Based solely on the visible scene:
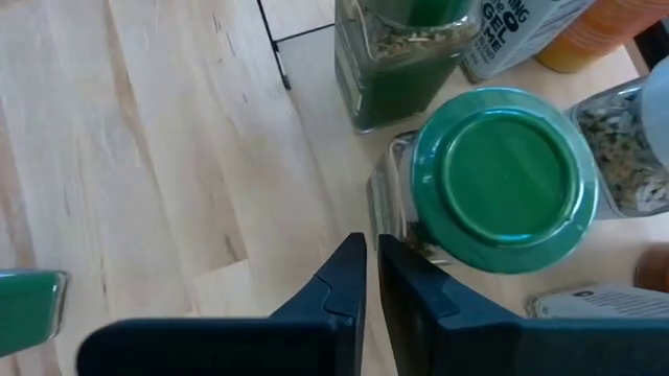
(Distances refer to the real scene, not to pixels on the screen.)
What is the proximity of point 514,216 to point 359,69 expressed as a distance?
0.08m

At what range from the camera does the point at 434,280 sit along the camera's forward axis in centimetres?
7.2

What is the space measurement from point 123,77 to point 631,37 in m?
0.30

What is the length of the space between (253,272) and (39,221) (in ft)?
0.48

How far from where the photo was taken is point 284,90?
0.24 metres

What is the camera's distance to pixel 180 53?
0.24 meters

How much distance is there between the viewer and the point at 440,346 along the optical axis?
5.6 cm

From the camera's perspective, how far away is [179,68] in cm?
24.0

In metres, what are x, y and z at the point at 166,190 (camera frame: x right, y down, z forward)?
(-0.117, 0.001, 0.227)

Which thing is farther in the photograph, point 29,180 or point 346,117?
point 29,180

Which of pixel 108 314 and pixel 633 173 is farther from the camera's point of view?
pixel 108 314

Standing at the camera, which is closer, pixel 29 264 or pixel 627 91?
pixel 627 91

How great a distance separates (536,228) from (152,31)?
0.28 meters

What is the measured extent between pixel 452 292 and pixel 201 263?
7.58 inches

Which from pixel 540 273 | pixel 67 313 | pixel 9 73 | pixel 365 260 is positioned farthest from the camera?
pixel 9 73

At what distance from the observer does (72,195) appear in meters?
0.23

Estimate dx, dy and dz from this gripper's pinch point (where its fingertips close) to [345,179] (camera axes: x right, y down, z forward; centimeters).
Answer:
(-0.8, -2.4, 7.6)

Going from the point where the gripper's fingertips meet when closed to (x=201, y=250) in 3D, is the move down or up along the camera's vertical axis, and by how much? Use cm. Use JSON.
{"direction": "down", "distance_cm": 2.2}

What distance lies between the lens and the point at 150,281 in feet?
0.71

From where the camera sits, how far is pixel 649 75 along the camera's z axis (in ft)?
0.30

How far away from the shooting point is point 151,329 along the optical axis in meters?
0.04

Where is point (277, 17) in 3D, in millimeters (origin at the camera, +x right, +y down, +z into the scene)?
(-46, -126, 247)

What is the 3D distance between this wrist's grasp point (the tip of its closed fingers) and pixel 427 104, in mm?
95

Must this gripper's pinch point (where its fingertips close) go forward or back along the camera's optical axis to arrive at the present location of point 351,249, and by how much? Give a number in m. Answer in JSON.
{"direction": "back", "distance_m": 0.017}

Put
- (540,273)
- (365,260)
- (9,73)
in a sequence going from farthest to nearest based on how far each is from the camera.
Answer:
(9,73) → (540,273) → (365,260)

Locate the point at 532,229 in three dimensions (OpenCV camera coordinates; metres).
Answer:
(0.042, 0.009, 0.075)

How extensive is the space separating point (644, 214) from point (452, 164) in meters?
0.08
